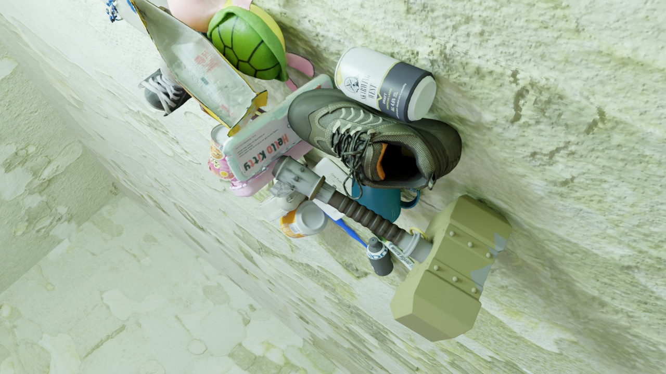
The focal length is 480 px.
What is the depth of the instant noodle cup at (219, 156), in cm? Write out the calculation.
Edge pixels: (218, 124), (225, 180)
Real size: about 13.1 cm
Size in pixels = sqrt((225 - 218)^2 + (180 - 124)^2) = 56 px
Depth = focal length * real size / size in pixels = 480 * 13.1 / 56 = 112.3 cm
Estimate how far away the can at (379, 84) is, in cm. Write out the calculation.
Edge pixels: (337, 64), (433, 101)
Real size: about 12.7 cm
Size in pixels = sqrt((433 - 337)^2 + (101 - 64)^2) = 103 px
Depth = focal length * real size / size in pixels = 480 * 12.7 / 103 = 59.2 cm
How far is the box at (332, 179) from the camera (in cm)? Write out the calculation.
Edge pixels: (331, 160), (332, 218)
Real size: about 11.4 cm
Size in pixels = sqrt((332 - 331)^2 + (218 - 160)^2) = 58 px
Depth = focal length * real size / size in pixels = 480 * 11.4 / 58 = 94.3 cm
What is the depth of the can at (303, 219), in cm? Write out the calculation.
Edge pixels: (286, 235), (322, 209)
Real size: about 10.4 cm
Size in pixels = sqrt((322 - 286)^2 + (235 - 209)^2) = 44 px
Depth = focal length * real size / size in pixels = 480 * 10.4 / 44 = 113.5 cm
